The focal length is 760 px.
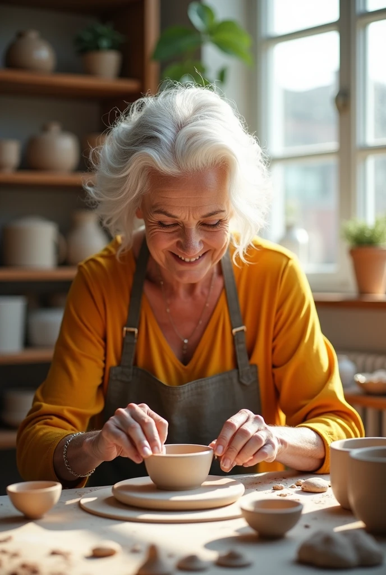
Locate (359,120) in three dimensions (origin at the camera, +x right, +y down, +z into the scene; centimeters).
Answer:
(72, -72, 328)

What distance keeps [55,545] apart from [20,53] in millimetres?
2692

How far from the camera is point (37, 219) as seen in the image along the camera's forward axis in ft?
11.1

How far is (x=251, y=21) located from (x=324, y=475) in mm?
2792

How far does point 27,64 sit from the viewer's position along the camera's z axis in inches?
129

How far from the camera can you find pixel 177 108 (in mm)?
1726

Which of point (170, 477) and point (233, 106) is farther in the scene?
point (233, 106)

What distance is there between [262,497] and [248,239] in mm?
744

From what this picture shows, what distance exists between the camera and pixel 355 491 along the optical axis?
1.07 meters

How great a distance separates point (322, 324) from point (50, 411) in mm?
1779

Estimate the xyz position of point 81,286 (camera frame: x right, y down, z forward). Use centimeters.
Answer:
(-28, 0, 191)

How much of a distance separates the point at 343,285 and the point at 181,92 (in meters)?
1.79

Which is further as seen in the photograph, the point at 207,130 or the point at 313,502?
the point at 207,130

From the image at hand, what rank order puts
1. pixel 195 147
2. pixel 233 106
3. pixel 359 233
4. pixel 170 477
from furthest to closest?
pixel 233 106, pixel 359 233, pixel 195 147, pixel 170 477

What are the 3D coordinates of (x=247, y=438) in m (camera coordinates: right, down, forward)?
(0.10, 0.27, 1.34)

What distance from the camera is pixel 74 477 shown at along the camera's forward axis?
1.54 meters

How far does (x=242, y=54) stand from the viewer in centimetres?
331

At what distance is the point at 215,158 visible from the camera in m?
1.66

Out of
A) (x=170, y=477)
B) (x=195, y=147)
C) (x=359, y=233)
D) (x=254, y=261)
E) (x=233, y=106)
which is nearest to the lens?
(x=170, y=477)

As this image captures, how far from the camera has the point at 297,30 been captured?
11.7 feet

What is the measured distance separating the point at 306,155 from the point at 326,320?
0.81m

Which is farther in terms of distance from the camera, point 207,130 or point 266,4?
point 266,4

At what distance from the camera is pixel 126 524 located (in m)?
1.13
